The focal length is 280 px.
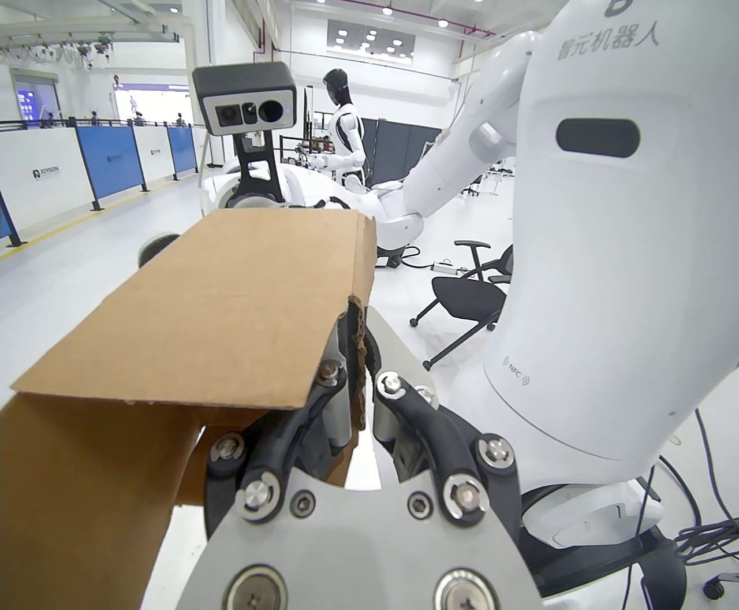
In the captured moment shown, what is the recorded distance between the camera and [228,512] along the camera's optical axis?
60 millimetres

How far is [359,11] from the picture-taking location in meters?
5.278

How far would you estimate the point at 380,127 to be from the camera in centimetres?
490.7

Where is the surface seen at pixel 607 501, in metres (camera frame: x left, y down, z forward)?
(-0.281, 0.214, 0.287)

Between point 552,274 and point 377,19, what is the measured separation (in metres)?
7.988

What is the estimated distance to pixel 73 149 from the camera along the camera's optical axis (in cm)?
296.4

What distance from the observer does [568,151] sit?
207mm

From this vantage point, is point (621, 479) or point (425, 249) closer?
point (621, 479)

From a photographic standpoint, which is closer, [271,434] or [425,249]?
[271,434]

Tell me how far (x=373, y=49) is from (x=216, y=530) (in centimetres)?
806.7

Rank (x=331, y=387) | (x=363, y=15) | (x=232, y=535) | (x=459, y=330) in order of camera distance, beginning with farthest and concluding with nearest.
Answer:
(x=363, y=15) → (x=459, y=330) → (x=331, y=387) → (x=232, y=535)

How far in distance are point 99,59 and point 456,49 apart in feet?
23.351

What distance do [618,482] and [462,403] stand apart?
0.589ft

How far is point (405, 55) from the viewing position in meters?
5.810

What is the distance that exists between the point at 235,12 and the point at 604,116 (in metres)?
7.754

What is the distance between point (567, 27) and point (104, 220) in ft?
14.589

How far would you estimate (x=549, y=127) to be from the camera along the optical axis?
0.709 ft

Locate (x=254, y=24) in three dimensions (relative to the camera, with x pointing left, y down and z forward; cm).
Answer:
(221.2, -603.8, 536.9)

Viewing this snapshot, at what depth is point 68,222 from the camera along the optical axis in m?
2.955

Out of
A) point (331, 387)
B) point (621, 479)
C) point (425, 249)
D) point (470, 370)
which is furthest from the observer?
point (425, 249)

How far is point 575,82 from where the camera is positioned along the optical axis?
183 millimetres

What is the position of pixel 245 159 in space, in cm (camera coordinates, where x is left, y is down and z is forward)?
(10.2, -13.6, 24.3)
